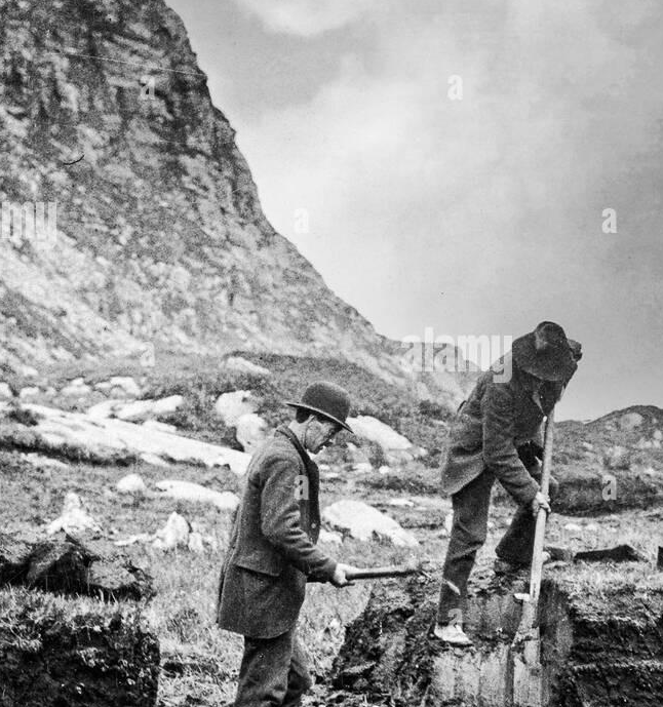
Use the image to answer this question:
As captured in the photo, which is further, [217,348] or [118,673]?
[217,348]

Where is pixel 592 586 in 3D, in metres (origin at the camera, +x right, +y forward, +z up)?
(1.38, 5.36, -1.23)

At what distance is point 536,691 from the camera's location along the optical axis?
530cm

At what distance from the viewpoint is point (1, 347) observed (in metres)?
30.6

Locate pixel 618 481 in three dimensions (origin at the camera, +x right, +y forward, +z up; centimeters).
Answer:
(527, 1868, -236)

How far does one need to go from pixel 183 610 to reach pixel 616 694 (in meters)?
3.73

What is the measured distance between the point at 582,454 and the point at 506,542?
19.0 metres

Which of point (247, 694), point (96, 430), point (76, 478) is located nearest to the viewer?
point (247, 694)

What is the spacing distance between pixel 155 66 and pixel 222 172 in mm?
4721

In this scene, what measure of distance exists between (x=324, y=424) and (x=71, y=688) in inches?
64.7

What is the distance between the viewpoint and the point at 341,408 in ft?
16.3

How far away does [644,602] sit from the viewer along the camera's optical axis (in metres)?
5.27

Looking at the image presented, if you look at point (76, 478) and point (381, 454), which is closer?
point (76, 478)

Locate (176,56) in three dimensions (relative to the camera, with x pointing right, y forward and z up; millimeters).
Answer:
(-5980, 42762, 11611)

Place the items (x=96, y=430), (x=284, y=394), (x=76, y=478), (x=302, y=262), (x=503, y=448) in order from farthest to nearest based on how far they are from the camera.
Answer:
(x=302, y=262), (x=284, y=394), (x=96, y=430), (x=76, y=478), (x=503, y=448)

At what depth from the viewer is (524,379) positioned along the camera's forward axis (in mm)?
6063

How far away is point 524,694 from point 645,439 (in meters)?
28.2

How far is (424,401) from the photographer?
1195 inches

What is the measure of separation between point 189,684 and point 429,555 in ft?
18.7

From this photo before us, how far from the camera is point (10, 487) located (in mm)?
14171

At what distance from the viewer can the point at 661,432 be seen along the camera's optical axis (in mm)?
32719

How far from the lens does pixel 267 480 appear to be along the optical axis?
470 cm
